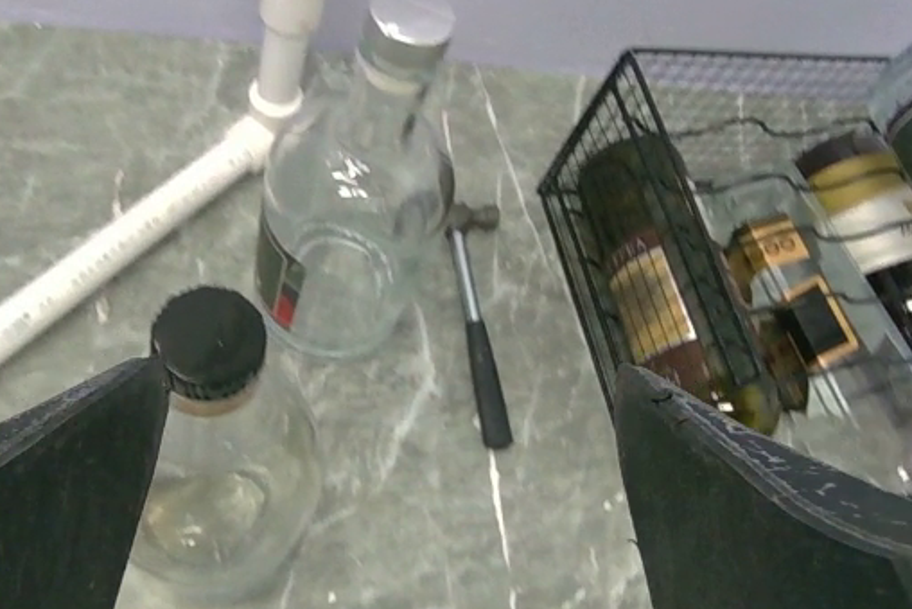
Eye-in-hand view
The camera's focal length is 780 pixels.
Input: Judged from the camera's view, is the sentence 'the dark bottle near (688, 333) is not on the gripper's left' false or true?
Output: true
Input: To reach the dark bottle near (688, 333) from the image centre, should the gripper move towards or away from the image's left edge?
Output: away from
